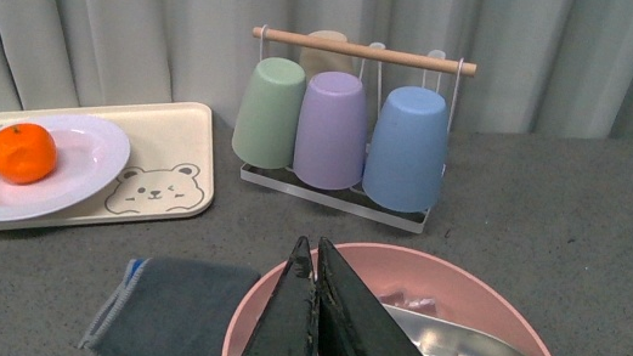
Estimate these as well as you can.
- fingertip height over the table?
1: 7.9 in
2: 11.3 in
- 2
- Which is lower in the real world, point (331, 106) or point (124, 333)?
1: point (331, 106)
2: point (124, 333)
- 2
